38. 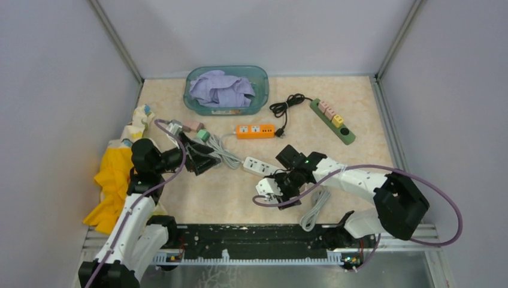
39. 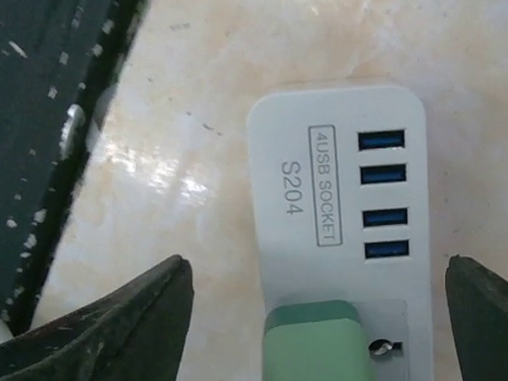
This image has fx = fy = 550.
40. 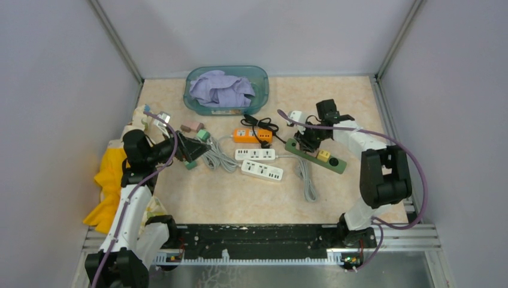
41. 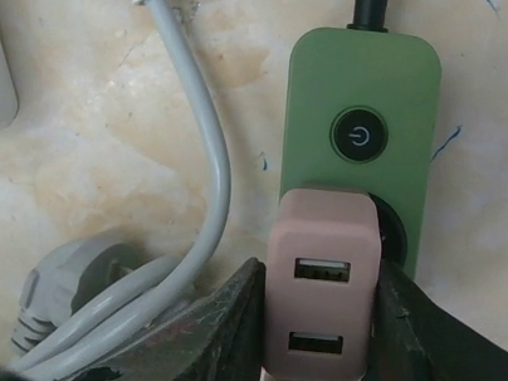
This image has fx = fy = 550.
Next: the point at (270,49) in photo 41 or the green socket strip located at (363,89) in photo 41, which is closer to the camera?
the green socket strip located at (363,89) in photo 41
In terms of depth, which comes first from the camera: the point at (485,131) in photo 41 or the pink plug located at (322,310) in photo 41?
the pink plug located at (322,310) in photo 41
